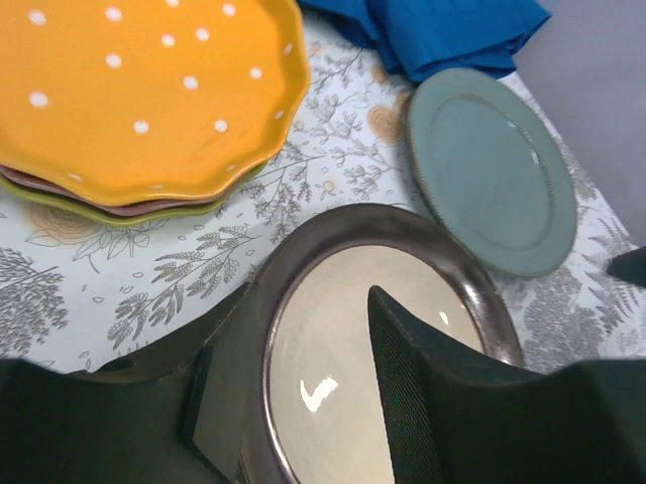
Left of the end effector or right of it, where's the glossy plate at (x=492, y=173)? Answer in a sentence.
The answer is right.
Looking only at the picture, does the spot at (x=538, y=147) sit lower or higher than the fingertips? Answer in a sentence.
The spot at (x=538, y=147) is higher in the picture.
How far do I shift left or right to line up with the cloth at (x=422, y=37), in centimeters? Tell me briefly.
Close to 9.5 centimetres to the right.
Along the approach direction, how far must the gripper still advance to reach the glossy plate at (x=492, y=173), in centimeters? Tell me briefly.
Roughly 22.3 centimetres.
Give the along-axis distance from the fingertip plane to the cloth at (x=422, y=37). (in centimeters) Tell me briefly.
Estimated 28.5 centimetres.
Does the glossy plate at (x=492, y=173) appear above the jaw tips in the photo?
Yes.
